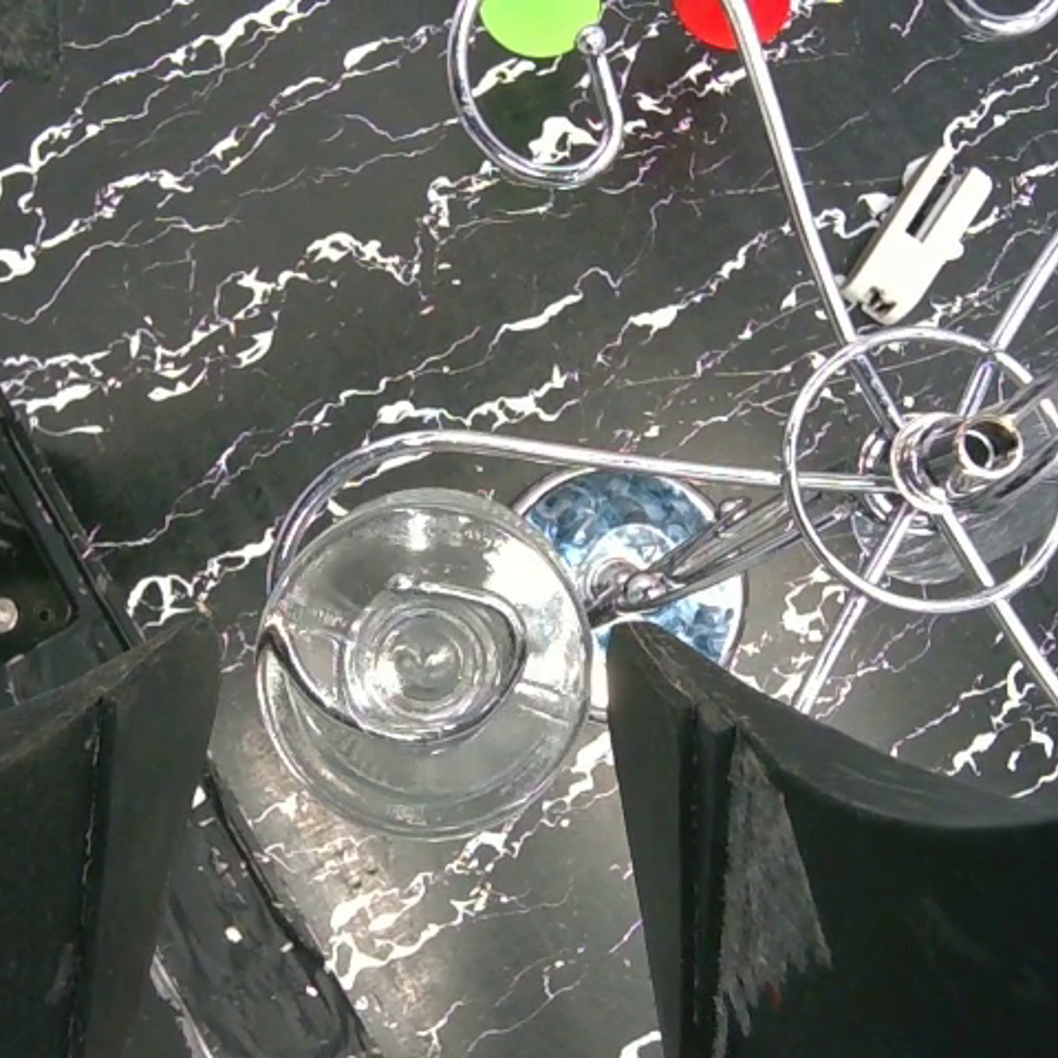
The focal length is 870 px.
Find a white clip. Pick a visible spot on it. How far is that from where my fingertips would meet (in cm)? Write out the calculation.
Where the fingertips would meet: at (410, 635), depth ≈ 14.9 cm
White clip: at (913, 243), depth ≈ 48.5 cm
Forward = object depth - fingertip depth = 48.5 - 14.9 = 33.6 cm
Right of the fingertips ≈ 26.5 cm
Down from the fingertips ≈ -18.2 cm
Straight-line distance = sqrt(forward^2 + right^2 + down^2) = sqrt(33.6^2 + 26.5^2 + (-18.2)^2) = 46.5 cm
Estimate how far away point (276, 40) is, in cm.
52.2
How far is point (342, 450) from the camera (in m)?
0.490
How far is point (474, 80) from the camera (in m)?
0.522
